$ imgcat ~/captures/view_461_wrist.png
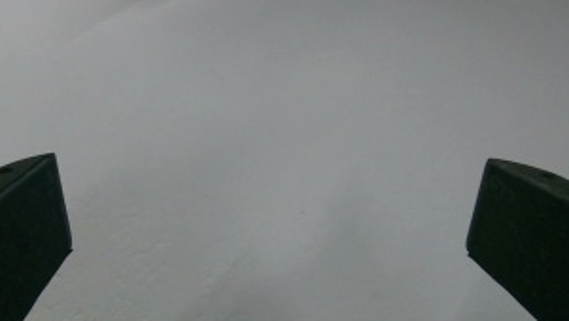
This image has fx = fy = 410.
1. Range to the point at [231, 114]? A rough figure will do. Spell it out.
one hundred ninety-three millimetres
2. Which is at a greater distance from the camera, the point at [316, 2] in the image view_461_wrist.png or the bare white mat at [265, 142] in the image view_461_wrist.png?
the point at [316, 2] in the image view_461_wrist.png
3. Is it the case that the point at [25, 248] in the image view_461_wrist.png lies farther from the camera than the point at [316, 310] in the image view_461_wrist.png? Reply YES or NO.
NO
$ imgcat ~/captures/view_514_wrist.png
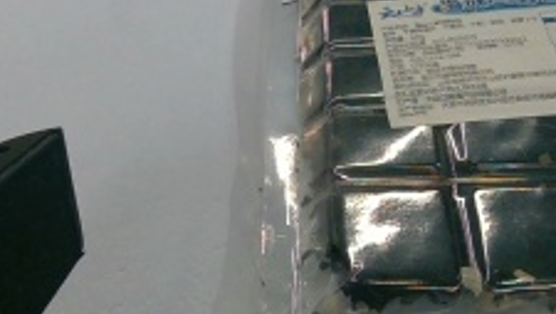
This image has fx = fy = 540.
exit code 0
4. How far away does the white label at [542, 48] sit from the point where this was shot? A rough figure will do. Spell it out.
one hundred sixty-four millimetres
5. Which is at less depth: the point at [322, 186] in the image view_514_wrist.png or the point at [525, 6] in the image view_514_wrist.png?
the point at [322, 186] in the image view_514_wrist.png
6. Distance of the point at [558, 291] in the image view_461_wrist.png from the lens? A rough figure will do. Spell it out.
seventy-seven millimetres
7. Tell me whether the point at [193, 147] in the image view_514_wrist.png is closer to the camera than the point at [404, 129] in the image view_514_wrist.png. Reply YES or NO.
NO
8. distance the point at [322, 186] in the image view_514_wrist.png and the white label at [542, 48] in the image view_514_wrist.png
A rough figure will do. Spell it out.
eighty-two millimetres
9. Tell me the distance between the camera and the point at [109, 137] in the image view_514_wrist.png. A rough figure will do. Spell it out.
one hundred eighty-seven millimetres
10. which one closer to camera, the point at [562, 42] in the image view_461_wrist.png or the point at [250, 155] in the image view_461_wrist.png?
the point at [250, 155] in the image view_461_wrist.png
